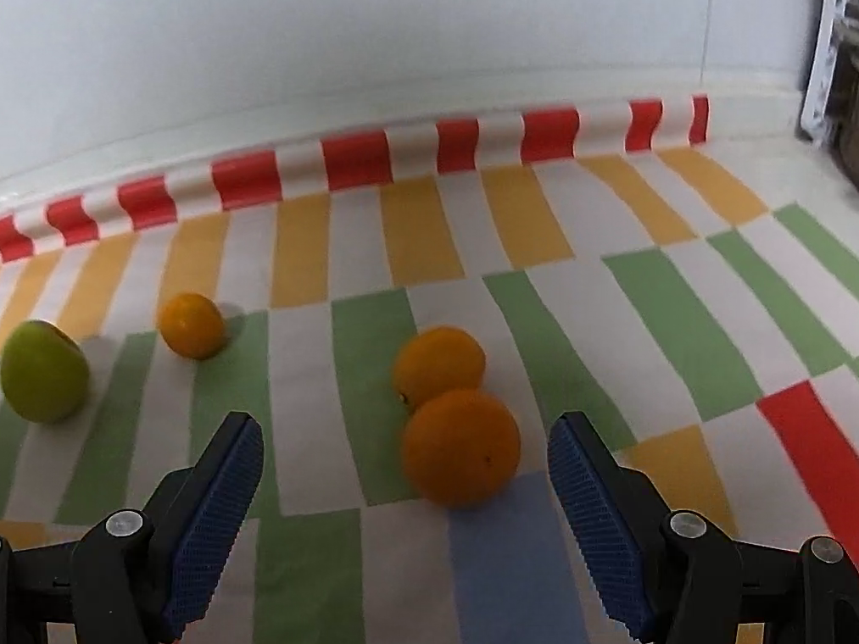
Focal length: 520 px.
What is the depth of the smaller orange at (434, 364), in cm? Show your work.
Actual span ≈ 3.7 cm
Edge pixels: (392, 380), (481, 347)
Span in pixels = sqrt((481 - 392)^2 + (380 - 347)^2) = 95 px
Depth = focal length * actual span / span in pixels = 520 * 3.7 / 95 = 20.3 cm
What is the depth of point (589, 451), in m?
0.096
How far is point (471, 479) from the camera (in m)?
0.159
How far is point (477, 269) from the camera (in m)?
0.277
